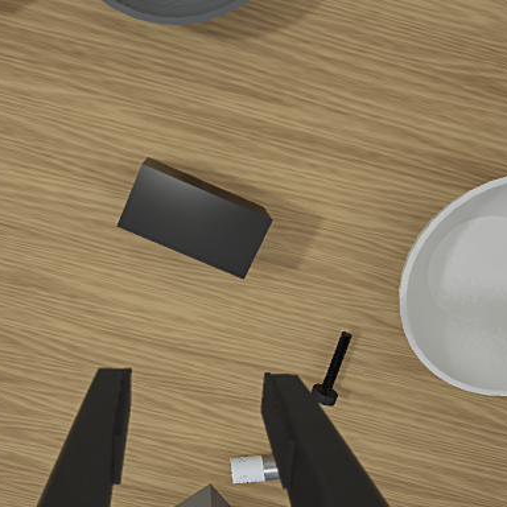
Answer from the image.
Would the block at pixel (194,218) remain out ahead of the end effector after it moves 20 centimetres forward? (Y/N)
N

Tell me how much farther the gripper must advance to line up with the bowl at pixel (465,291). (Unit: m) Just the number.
0.137

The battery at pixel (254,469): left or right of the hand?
right

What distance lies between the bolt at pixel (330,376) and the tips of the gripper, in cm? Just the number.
17.2

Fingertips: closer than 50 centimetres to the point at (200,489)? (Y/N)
Y

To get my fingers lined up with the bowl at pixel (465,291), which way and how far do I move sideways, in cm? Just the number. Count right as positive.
15.2

